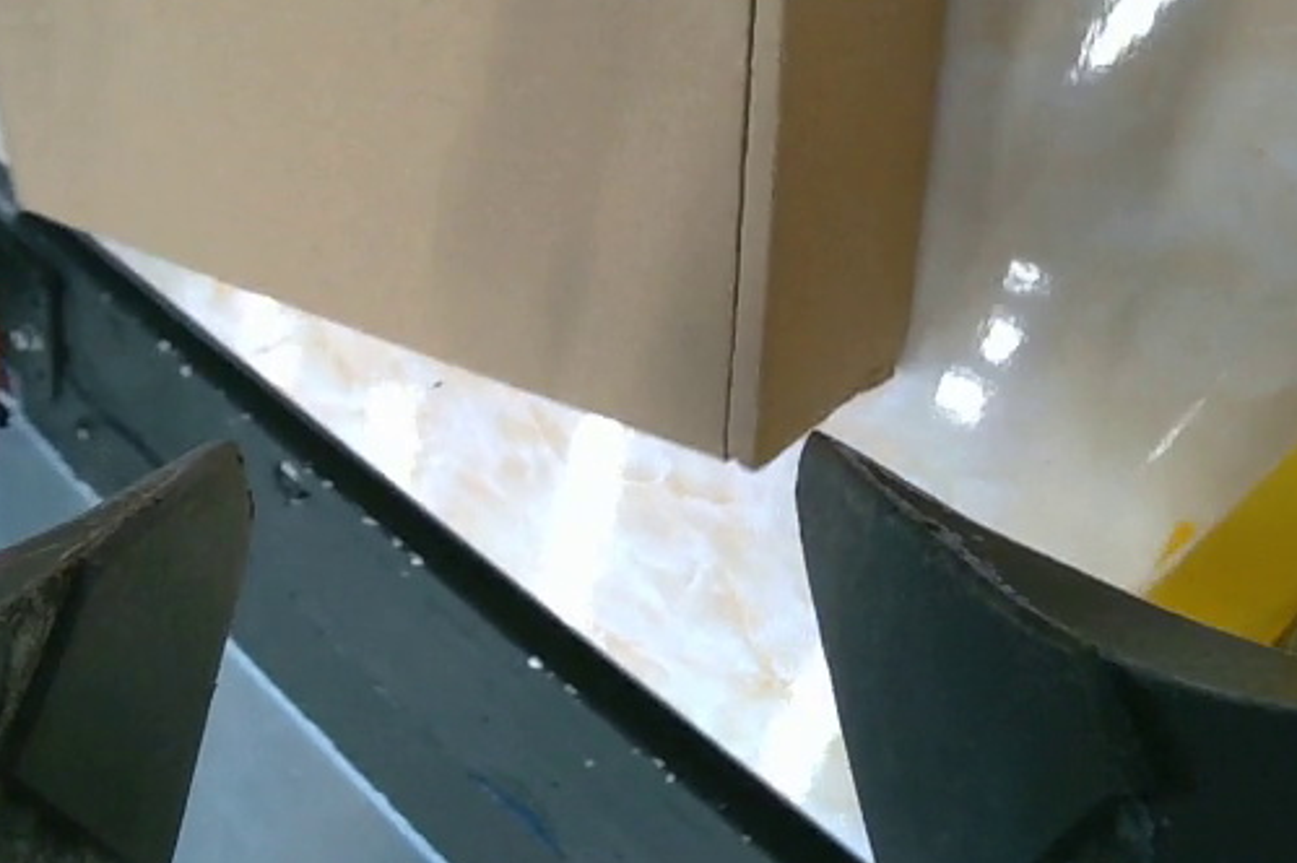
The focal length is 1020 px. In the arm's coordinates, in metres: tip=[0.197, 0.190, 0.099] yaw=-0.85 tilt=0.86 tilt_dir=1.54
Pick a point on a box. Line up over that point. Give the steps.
Box: at (372, 3)
Spot straight below the gripper: (644, 398)
Gap right in the image ~ -0.061 m
Gap up in the image ~ 0.062 m
Image right, in the arm's axes = (cos(yaw), sin(yaw)) = (cos(-0.85), sin(-0.85)) = (0.660, -0.751)
Image up, in the arm's axes = (-sin(yaw), cos(yaw)) = (0.751, 0.660)
Move = gap right * image right + gap up * image up = -0.061 * (0.660, -0.751) + 0.062 * (0.751, 0.660) = (0.006, 0.087) m
New position = tip + move = (0.197, 0.190) + (0.006, 0.087) = (0.203, 0.277) m
Length of the move = sqrt(0.006**2 + 0.087**2) = 0.087 m
Lined up already (within 0.02 m)? 0.087 >= 0.02, so no
